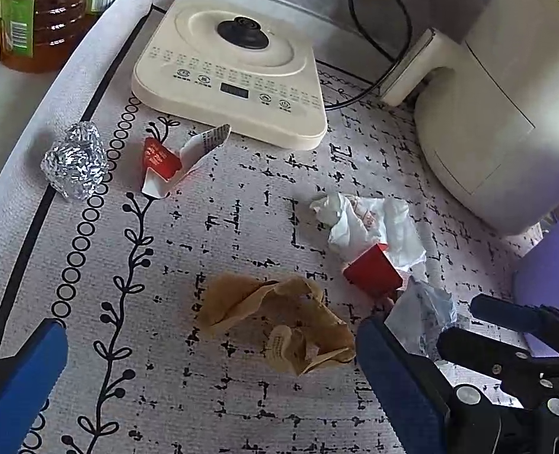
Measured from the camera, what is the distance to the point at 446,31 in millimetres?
422

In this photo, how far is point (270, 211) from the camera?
266 mm

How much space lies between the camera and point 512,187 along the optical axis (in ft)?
1.110

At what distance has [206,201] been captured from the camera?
9.72 inches

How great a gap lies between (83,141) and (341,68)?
374 mm

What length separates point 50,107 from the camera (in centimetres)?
19.8

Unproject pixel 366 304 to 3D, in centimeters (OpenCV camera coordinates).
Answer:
(6.5, 5.6, 25.8)

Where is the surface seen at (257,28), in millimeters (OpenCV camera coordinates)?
(-15, -202, 334)

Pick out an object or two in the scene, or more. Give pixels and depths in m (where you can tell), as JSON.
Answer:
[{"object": "induction cooker", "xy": [231, 68], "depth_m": 0.303}, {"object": "air fryer", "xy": [524, 106]}]

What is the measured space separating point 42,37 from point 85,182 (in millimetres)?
154

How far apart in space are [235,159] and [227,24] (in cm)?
16.8

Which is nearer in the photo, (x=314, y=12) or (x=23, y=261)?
(x=23, y=261)

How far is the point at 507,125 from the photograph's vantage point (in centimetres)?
30.2

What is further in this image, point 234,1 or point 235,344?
point 234,1

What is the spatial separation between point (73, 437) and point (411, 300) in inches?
7.96

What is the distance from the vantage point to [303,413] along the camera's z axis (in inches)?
7.68

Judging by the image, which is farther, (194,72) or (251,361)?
(194,72)

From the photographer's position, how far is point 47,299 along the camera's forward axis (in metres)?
0.165
